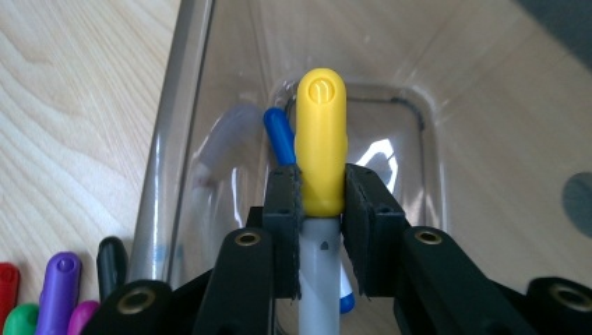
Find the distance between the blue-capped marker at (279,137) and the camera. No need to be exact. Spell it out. Seven inches
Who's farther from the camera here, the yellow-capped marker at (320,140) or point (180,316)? The yellow-capped marker at (320,140)
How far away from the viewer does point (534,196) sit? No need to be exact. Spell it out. Nine inches
